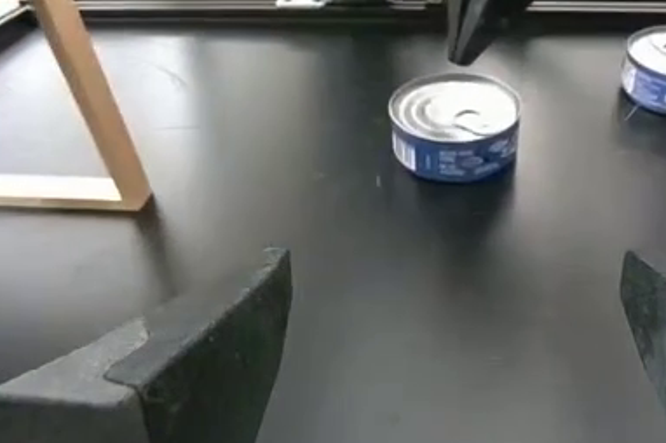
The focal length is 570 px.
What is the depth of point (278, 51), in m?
0.51
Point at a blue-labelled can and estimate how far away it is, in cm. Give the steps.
Position in the image: (454, 129)
Edge pixels: (391, 127), (518, 127)
Size in pixels = 518 - 391 = 127 px
Actual size ≈ 7.8 cm
Distance from the camera = focal length × actual size / size in pixels = 570 × 7.8 / 127 = 35.0 cm
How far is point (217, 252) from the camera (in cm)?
32.0
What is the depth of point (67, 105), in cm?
46.0
